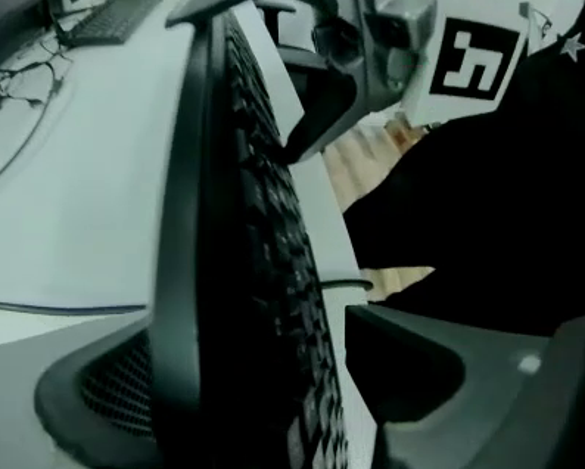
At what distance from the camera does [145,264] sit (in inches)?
5.69

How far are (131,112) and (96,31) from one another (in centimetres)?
27.5

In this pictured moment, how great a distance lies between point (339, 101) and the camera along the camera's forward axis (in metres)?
0.15

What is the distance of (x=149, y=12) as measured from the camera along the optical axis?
30.0cm

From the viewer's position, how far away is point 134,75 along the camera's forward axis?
0.21 metres

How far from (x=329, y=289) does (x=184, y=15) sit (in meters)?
0.21

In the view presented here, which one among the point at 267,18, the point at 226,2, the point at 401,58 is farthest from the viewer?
the point at 267,18

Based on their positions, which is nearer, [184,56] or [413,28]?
[413,28]

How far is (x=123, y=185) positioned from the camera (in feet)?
0.52

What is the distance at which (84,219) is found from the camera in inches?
5.45

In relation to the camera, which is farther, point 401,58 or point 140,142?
point 140,142

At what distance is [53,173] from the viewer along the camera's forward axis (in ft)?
0.45

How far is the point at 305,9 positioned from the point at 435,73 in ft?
3.55

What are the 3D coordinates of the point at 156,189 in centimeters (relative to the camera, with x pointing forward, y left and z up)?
(16.8, 11.7, 3.7)

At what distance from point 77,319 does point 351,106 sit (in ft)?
0.85

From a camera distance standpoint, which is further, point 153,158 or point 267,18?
point 267,18

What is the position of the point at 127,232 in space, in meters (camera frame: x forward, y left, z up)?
(0.148, 0.129, -0.002)

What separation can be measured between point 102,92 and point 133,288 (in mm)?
263

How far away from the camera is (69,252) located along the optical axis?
0.13m

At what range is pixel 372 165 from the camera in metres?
1.37

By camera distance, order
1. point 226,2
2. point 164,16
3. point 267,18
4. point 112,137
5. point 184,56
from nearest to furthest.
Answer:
point 226,2
point 112,137
point 184,56
point 164,16
point 267,18

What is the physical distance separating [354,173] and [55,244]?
136.5 cm

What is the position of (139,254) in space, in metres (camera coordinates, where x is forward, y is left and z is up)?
(0.146, 0.115, -0.018)
